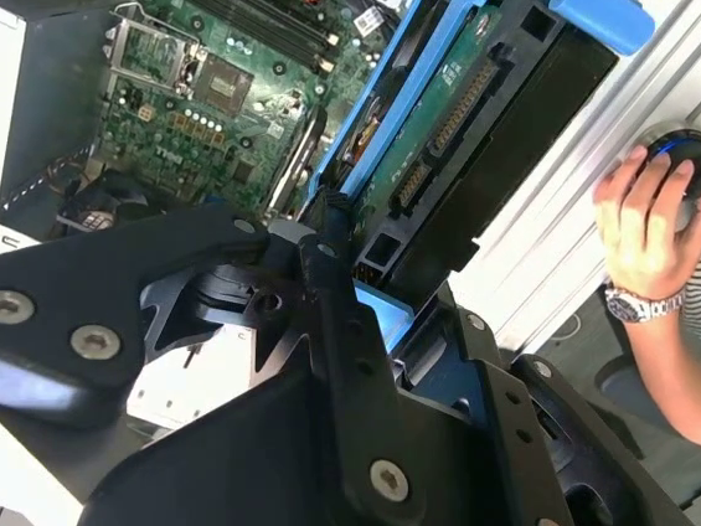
Query: Tell me how far into the scene pixel x=618, y=412 sits, measured from the camera. (in inches)
Result: Looks like 74.5 inches.
Query: Pixel x=293, y=166 farther than pixel x=63, y=414 by (inches)?
Result: Approximately 13.1 inches.
Query: camera to pixel x=70, y=381 distance pls
(in inches)
Result: Its depth is about 2.4 inches.
Query: how far between pixel x=618, y=412 and pixel x=91, y=57
(in inches)
Result: Around 82.2 inches, point to point.
Query: Given pixel x=418, y=402 and pixel x=377, y=5, return the one closer to the camera.
Result: Pixel x=418, y=402 is nearer.
